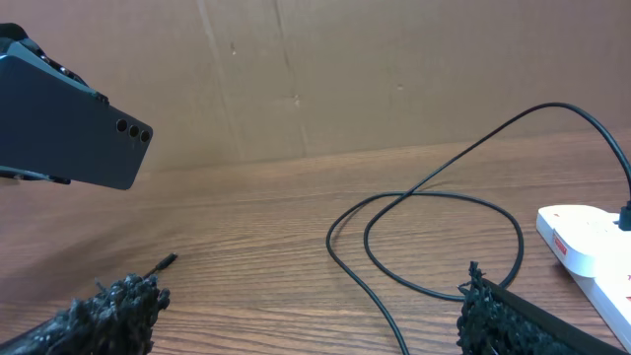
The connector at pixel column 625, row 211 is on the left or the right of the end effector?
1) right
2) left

1

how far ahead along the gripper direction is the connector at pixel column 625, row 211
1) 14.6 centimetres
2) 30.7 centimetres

1

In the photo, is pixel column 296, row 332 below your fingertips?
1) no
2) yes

2

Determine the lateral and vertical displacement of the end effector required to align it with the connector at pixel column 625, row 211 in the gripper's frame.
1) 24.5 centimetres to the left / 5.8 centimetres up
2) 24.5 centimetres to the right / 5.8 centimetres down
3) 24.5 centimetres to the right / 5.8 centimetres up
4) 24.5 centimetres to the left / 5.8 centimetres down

2

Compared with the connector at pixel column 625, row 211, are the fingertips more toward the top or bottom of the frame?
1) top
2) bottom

2

